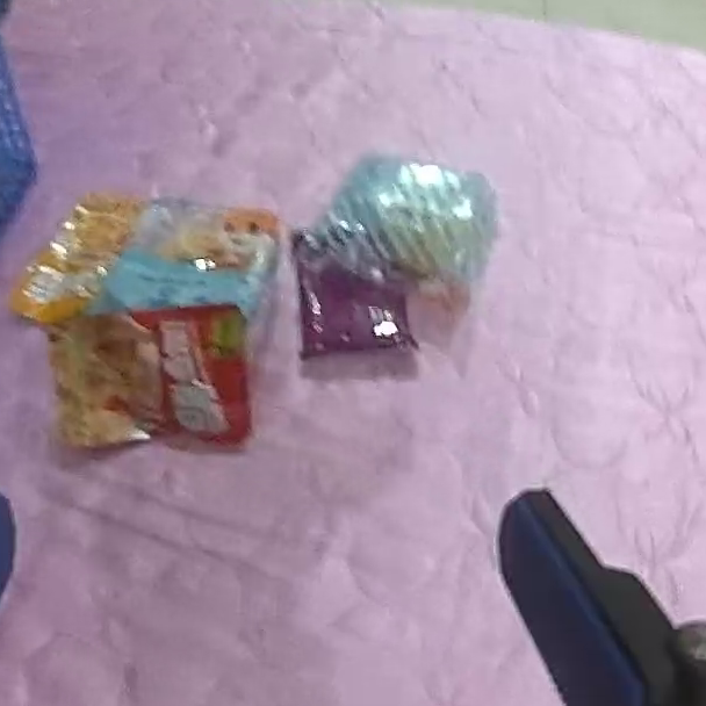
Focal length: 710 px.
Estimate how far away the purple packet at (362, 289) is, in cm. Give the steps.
Actual size: about 5.0 cm
Edge pixels: (300, 295), (405, 285)
Size in pixels = sqrt((405 - 300)^2 + (295 - 285)^2) = 105 px
Distance from the camera = focal length * actual size / size in pixels = 710 * 5.0 / 105 = 33.8 cm
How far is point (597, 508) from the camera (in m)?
0.263
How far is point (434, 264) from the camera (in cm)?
31.7
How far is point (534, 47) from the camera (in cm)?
44.2
